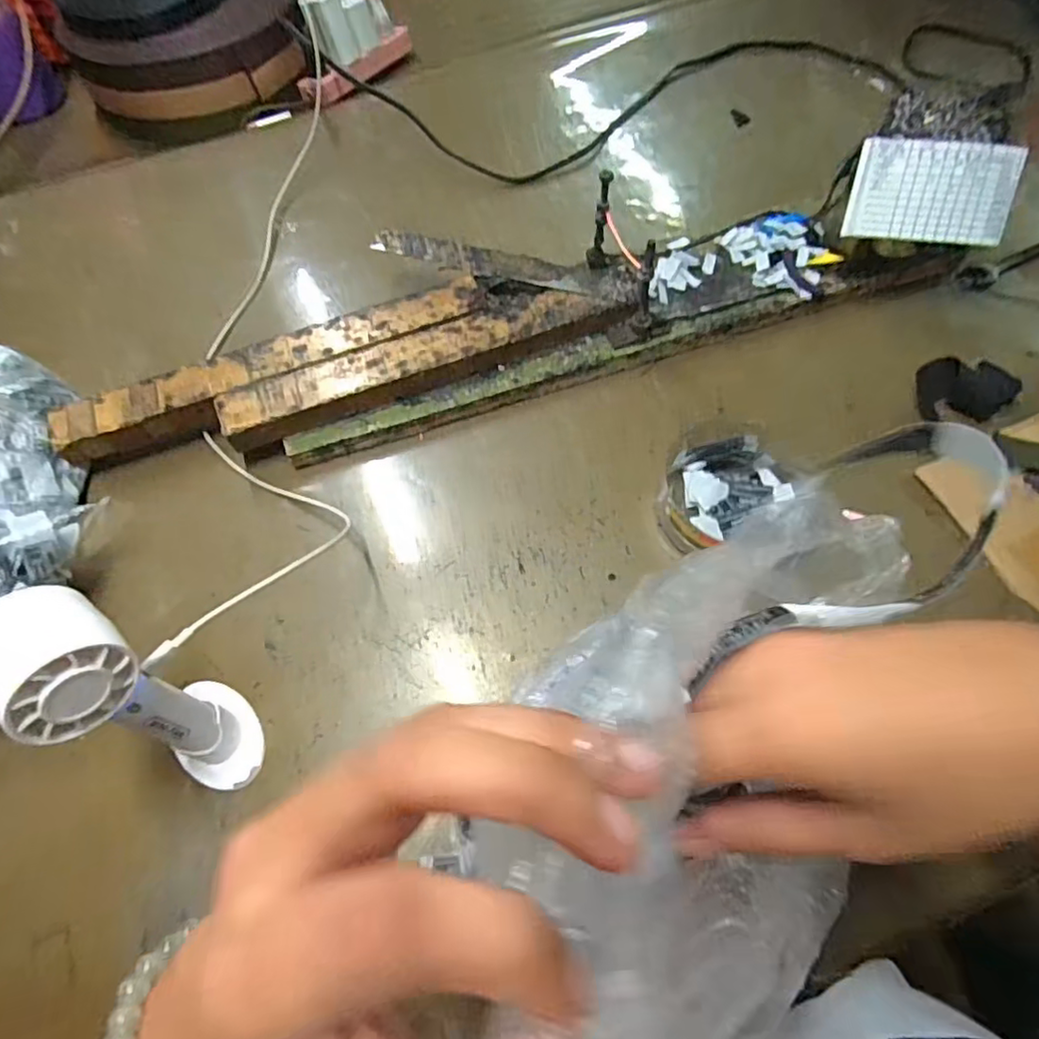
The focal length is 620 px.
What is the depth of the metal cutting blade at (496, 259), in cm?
48.5
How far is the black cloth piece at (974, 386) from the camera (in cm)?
44.1
